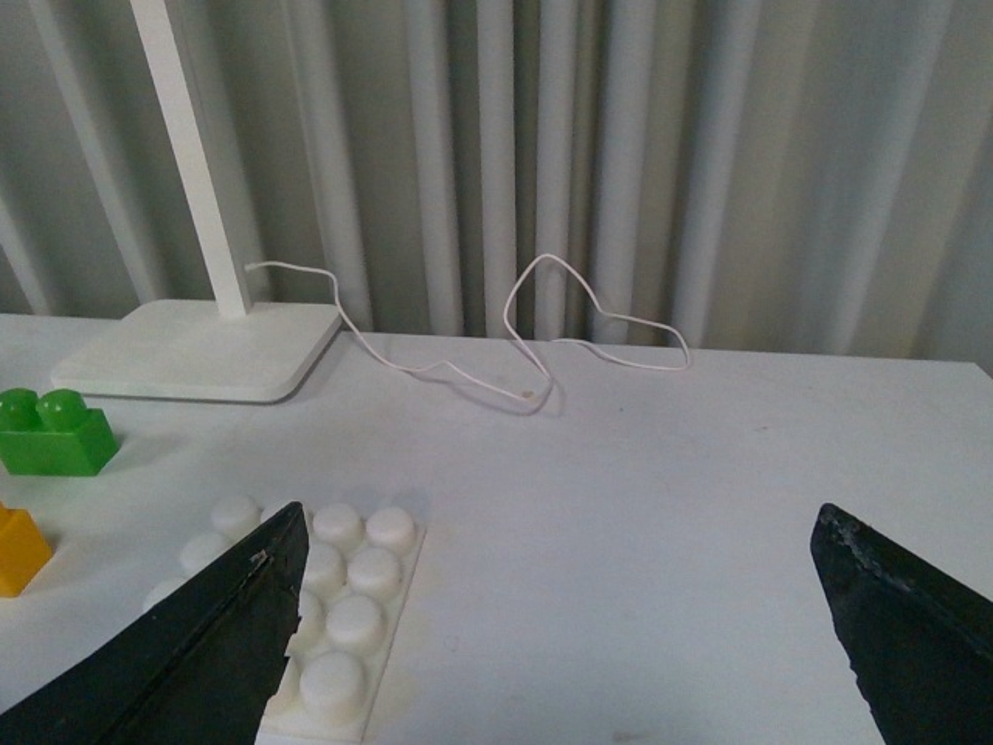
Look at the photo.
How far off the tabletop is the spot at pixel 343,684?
Its height is 2.4 centimeters.
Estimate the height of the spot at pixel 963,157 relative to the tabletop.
Its height is 16.8 centimeters.
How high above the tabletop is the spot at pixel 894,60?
It's 23.8 centimeters up.
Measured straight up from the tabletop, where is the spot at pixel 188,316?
Its height is 1.7 centimeters.
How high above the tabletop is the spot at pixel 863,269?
Its height is 7.6 centimeters.
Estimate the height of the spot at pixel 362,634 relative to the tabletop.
It's 2.3 centimeters up.
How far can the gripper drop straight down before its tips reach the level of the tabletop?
The drop is 20.2 centimeters.
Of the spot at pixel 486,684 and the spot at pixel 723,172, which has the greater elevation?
It's the spot at pixel 723,172.
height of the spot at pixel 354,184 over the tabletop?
Its height is 13.4 centimeters.
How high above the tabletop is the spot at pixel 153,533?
Its height is 0.0 centimeters.
